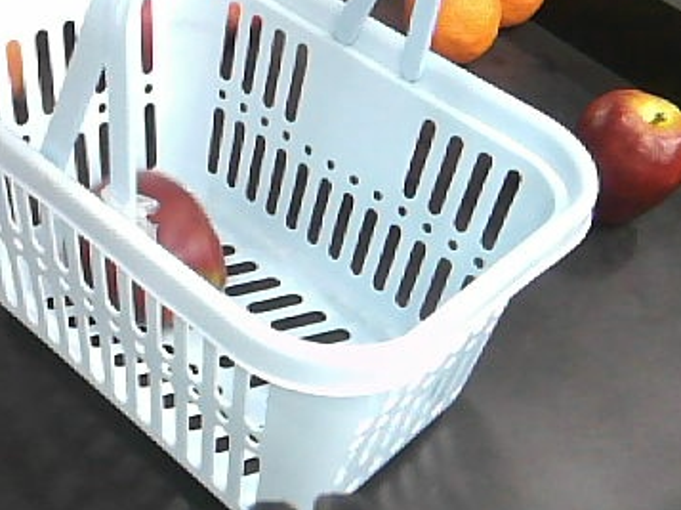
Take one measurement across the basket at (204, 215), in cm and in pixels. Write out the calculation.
Physical size ≈ 24.4 cm
Edges: (17, 316), (470, 74)
Size in the image = √((470 − 17)² + (316 − 74)²) = 514 px
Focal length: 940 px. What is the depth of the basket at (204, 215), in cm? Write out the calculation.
Depth = focal length × physical size ÷ size in the image = 940 × 24.4 ÷ 514 = 44.6 cm
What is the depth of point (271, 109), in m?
0.51
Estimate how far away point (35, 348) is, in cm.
48.3
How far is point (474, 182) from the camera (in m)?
0.46
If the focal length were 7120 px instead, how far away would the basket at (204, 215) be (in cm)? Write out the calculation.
Depth = focal length × physical size ÷ size in the image = 7120 × 24.4 ÷ 514 = 338.0 cm
